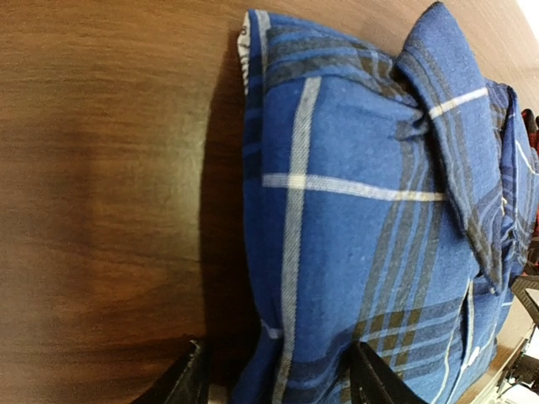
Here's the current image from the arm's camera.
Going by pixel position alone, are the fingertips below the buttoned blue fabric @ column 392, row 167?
yes
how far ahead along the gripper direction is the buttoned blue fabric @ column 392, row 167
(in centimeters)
1.3
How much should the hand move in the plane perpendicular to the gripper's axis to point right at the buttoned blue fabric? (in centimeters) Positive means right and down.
+3.2, -6.6
